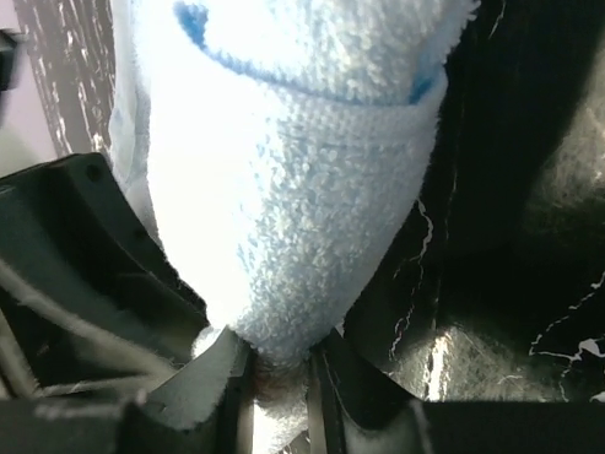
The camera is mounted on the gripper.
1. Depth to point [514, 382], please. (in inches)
4.5
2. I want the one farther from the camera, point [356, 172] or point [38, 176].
point [38, 176]
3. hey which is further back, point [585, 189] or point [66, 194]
point [66, 194]
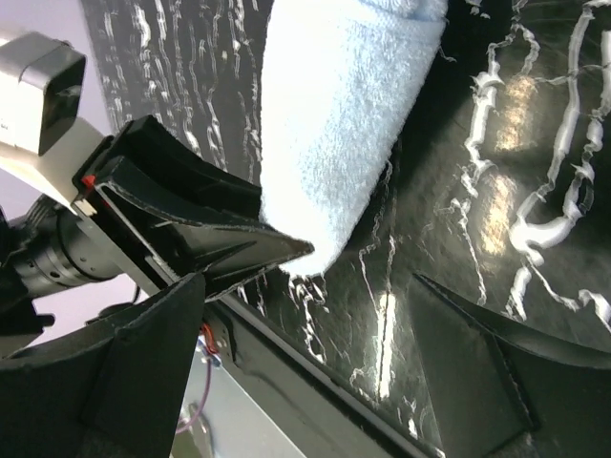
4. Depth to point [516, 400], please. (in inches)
2.8
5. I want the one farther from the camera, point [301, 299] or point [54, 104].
point [301, 299]
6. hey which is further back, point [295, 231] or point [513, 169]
point [295, 231]
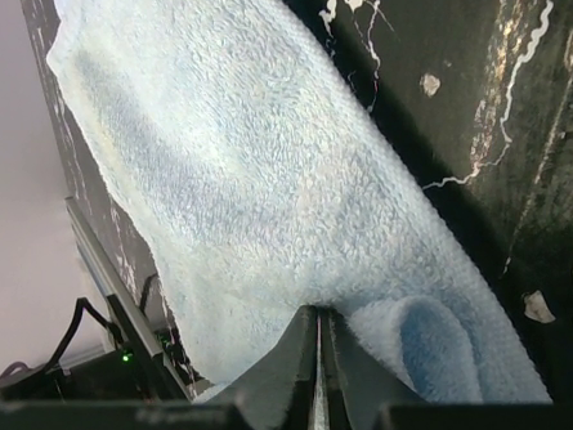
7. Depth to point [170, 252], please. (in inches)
8.9
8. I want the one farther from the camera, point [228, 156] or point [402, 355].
point [228, 156]
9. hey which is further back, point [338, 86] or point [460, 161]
point [338, 86]
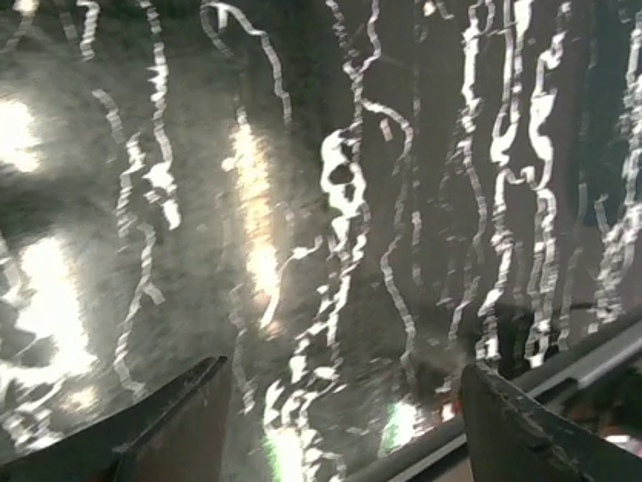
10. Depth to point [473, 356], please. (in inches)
15.9
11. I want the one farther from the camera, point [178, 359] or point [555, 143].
point [555, 143]
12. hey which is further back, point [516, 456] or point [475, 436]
point [475, 436]
